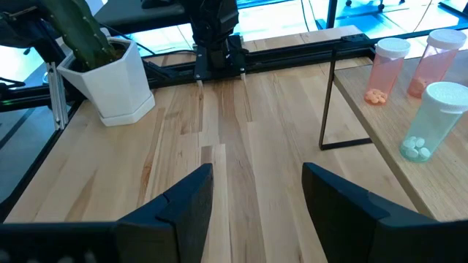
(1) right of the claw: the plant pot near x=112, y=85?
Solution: no
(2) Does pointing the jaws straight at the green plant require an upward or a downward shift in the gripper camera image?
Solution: up
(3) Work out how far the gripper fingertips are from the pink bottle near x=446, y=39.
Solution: about 218 mm
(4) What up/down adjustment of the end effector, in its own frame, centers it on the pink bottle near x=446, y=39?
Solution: 59 mm up
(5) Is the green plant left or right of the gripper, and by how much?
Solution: 274 mm left
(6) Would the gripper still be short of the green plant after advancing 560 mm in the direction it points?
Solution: no
